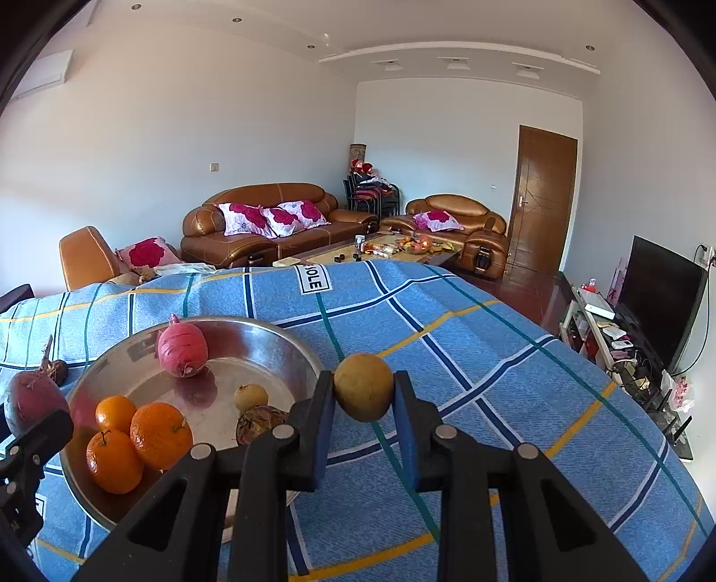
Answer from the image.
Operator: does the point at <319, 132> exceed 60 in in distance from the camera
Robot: yes
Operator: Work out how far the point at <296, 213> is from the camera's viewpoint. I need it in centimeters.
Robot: Estimated at 267.4 cm.
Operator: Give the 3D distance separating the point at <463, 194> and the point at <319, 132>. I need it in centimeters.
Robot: Estimated: 224.1 cm.
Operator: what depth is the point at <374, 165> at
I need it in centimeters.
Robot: Roughly 397.5 cm.
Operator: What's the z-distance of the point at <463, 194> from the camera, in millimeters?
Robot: It's roughly 3523 mm from the lens.
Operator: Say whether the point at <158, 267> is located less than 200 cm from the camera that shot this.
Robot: yes
